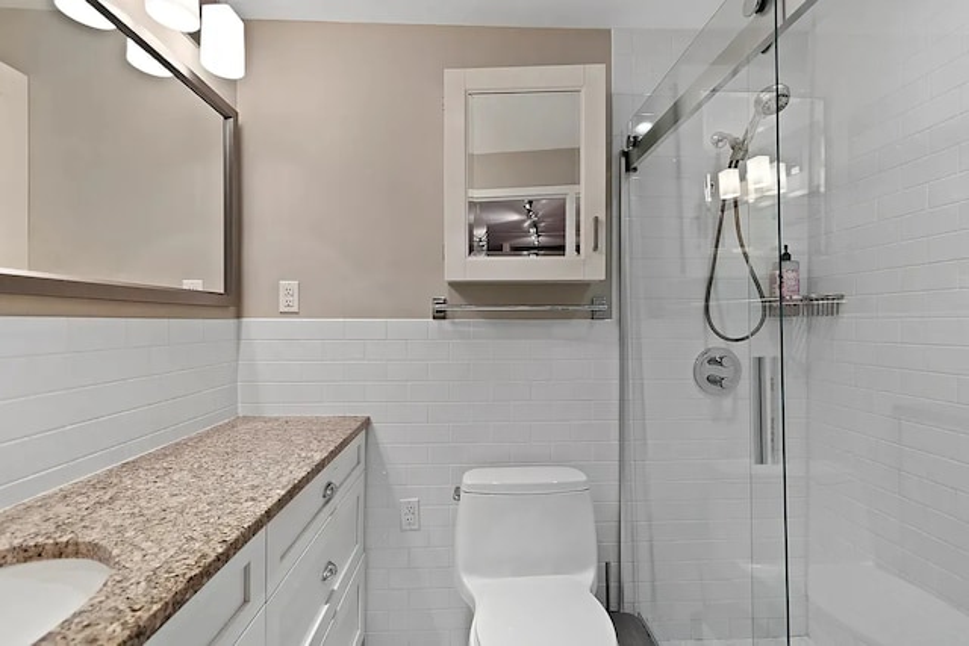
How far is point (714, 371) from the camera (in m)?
1.537
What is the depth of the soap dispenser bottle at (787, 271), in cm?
125.8
